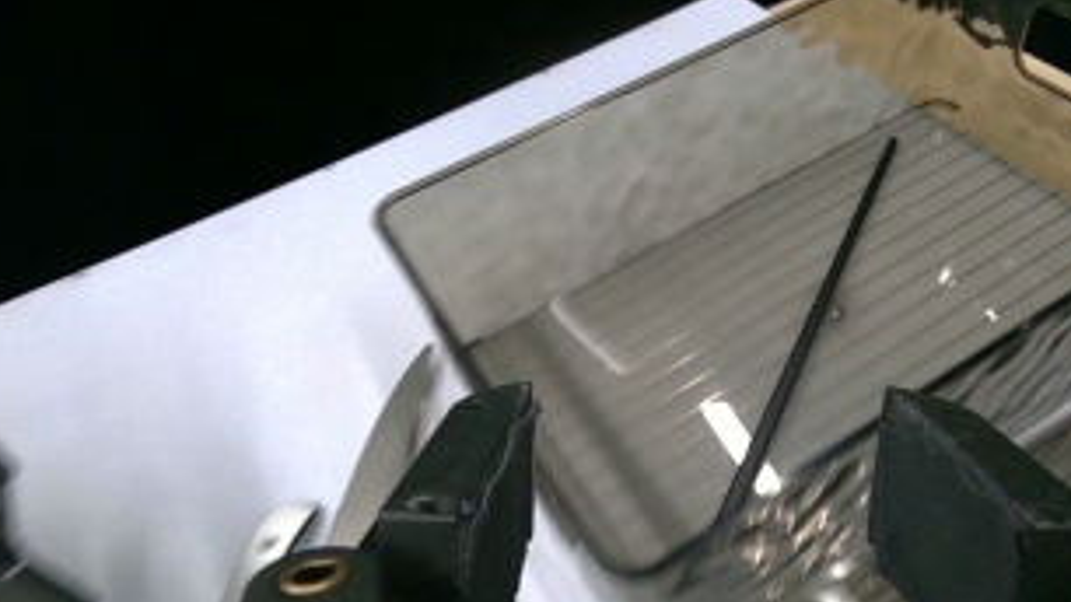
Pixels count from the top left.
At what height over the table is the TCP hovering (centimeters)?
12.9 centimeters

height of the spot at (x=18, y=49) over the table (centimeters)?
6.9 centimeters

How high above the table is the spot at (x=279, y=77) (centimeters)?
2.0 centimeters

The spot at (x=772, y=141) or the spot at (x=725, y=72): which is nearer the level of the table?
the spot at (x=772, y=141)

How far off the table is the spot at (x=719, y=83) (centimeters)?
5.8 centimeters

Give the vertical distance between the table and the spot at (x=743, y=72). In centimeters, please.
5.8 centimeters

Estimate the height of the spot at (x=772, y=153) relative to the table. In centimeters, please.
1.6 centimeters

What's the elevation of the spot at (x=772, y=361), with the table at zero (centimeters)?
0.0 centimeters

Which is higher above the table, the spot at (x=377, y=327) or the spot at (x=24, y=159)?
the spot at (x=24, y=159)

